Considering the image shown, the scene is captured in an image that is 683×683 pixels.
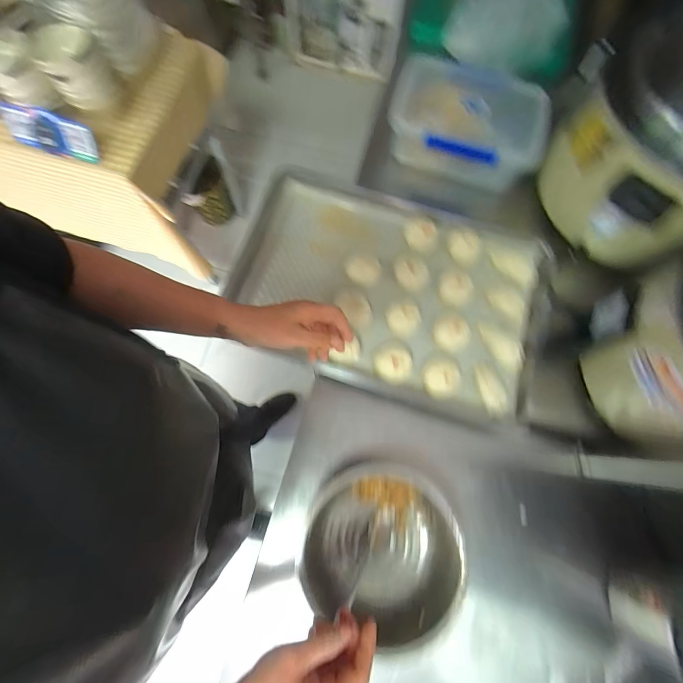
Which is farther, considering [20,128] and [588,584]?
[20,128]

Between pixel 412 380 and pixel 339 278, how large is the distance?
24.7 centimetres

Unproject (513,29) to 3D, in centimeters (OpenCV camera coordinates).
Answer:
(38.9, -70.7, 75.2)

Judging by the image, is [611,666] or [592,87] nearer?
[611,666]

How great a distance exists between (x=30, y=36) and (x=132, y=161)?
0.981 ft

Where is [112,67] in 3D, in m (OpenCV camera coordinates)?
(-0.590, -0.706, 0.855)

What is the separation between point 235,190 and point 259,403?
3.127ft

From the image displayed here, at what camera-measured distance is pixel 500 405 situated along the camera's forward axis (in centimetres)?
57.5

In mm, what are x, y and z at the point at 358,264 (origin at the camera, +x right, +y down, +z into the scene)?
(33, -152, 660)

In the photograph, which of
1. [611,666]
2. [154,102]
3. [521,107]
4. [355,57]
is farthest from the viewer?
[355,57]

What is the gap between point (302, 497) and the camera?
1.926 ft

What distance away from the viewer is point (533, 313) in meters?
0.673

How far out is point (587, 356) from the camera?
58.9 centimetres

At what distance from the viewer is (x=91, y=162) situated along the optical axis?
32.86 inches

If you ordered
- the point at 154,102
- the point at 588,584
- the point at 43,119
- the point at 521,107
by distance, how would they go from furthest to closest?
the point at 154,102, the point at 43,119, the point at 521,107, the point at 588,584

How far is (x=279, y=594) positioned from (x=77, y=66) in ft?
4.619

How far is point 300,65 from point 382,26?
0.520 metres

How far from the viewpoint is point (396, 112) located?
697mm

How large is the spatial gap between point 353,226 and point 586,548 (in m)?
0.758

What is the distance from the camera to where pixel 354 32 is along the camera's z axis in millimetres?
1717

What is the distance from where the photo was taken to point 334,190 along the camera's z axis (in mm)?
703

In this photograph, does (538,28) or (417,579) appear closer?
(417,579)

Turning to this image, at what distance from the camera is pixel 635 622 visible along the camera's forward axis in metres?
0.512
